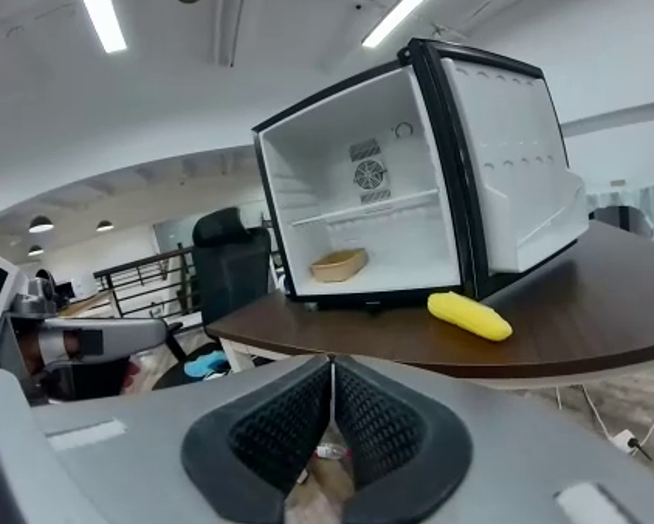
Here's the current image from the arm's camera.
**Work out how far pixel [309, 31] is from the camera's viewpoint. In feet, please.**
7.5 feet

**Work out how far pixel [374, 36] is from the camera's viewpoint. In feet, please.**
6.3 feet

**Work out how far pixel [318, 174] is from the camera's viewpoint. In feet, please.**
2.3 feet

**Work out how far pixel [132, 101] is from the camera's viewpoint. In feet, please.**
6.6 feet

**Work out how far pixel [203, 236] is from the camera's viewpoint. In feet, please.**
3.8 feet

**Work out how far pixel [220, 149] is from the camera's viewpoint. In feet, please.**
9.0 feet

